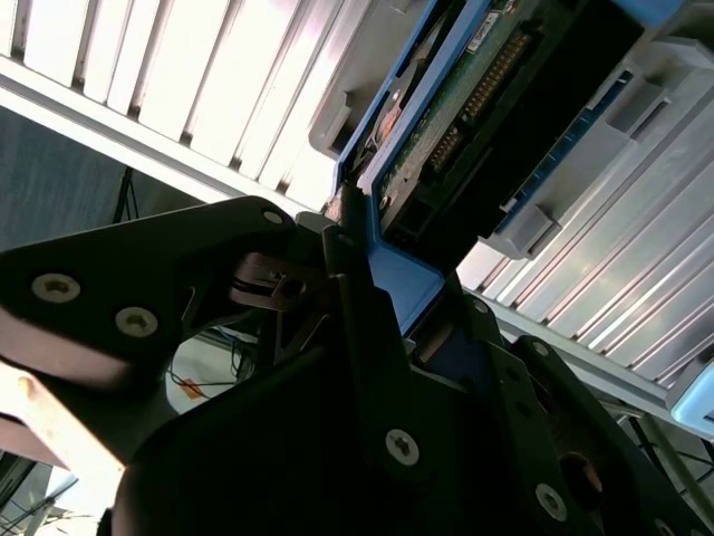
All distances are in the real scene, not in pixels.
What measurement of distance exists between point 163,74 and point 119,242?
274 millimetres

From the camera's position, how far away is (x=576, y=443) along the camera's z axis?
9.7 cm

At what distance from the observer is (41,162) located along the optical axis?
47.07 inches

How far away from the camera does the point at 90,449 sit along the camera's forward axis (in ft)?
0.202

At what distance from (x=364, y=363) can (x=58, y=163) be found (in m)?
1.417

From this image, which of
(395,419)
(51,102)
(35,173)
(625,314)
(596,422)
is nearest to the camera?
(395,419)

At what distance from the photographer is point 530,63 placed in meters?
0.100

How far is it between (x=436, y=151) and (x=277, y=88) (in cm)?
22.9

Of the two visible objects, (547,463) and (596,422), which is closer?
(547,463)

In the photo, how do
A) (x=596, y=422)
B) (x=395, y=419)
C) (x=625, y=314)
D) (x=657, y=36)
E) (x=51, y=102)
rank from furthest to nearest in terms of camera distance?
(x=625, y=314) > (x=51, y=102) > (x=657, y=36) > (x=596, y=422) > (x=395, y=419)

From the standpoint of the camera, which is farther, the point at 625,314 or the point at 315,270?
the point at 625,314

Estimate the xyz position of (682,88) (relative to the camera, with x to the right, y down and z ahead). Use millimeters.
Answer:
(232, -125, 310)

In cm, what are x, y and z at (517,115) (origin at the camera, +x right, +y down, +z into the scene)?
(3.8, -3.6, 10.4)

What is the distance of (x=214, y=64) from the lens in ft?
0.990

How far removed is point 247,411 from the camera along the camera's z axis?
65 millimetres

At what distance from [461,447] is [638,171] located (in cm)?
35.0

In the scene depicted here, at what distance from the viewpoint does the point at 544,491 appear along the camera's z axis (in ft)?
0.225

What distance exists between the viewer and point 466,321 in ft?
0.376

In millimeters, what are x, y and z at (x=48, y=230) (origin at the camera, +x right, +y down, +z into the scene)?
(-920, -105, 1309)

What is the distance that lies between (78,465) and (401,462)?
1.88 inches

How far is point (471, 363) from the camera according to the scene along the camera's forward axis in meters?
0.101

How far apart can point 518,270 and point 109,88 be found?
0.353m
